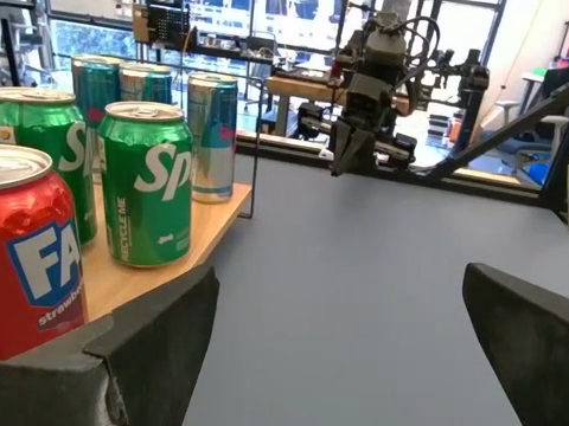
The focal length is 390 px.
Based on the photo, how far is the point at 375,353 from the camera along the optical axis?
0.320m

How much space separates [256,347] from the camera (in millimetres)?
312

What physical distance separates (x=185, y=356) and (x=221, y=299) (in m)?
0.283

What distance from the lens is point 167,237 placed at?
0.312m

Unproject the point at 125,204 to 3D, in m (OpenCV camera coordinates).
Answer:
(-0.120, -0.007, 0.295)

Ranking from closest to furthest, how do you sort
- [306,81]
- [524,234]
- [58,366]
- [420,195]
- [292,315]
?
[58,366] < [292,315] < [524,234] < [420,195] < [306,81]

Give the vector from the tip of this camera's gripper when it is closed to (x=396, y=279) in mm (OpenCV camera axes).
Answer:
(111, 56, 321)

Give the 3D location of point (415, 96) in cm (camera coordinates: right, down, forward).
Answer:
(21.7, -19.3, 62.4)

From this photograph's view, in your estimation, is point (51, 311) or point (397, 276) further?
point (397, 276)

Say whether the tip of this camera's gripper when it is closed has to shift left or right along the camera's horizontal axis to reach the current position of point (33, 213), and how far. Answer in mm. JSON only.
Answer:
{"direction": "left", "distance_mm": 128}

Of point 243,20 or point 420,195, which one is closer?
point 420,195

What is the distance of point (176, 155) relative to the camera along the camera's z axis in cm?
29.2

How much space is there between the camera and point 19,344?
19.1 centimetres

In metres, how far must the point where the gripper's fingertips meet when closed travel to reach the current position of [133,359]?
0.060

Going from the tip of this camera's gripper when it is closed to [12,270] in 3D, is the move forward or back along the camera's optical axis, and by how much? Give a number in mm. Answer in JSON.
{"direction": "forward", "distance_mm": 68}

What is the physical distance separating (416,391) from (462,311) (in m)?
0.137

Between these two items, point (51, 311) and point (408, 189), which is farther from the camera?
point (408, 189)

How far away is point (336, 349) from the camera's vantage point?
318 millimetres

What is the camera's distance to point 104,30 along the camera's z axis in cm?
404.3

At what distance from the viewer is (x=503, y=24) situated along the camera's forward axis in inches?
140.98

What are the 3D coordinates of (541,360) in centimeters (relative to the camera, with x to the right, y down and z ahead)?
(5.2, 3.0, 7.3)

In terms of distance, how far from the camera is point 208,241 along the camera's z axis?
14.46 inches

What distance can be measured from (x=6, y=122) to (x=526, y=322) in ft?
1.074

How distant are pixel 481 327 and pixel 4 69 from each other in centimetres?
442.0

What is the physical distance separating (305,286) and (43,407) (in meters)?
0.358

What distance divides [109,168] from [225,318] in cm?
15.7

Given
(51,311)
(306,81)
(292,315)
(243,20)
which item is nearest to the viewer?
(51,311)
